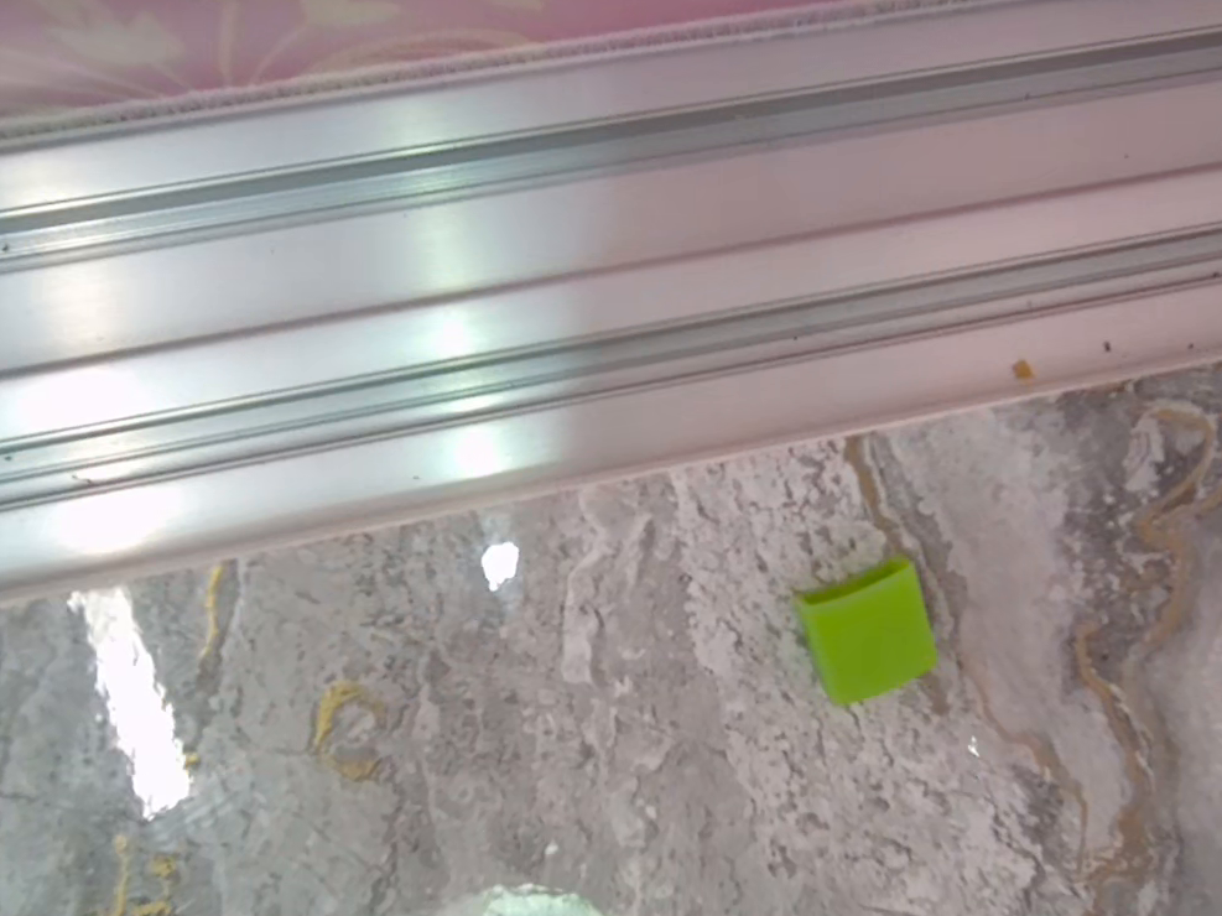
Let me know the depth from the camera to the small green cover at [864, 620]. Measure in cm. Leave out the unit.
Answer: 12.9
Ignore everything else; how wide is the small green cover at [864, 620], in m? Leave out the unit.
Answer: 0.019
